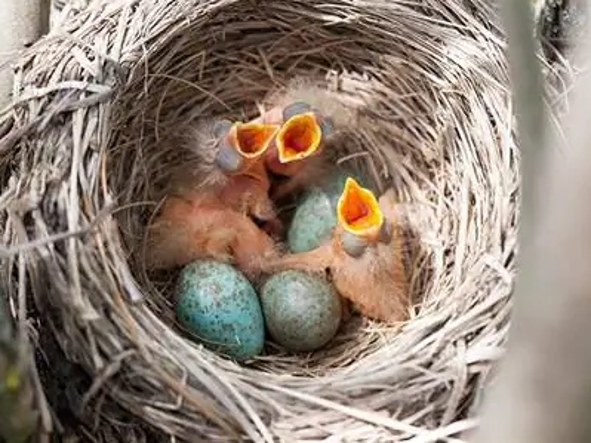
[request] How long does the blue speckled egg at [221, 308] measure from end to end? Answer in inches. Answer in a sentence.
[reply] It measures roughly 1.1 inches.
[request] To grasp the blue speckled egg at [221, 308], what opening width is needed? Answer in inches. Answer in a sentence.
[reply] My estimate is 0.8 inches.
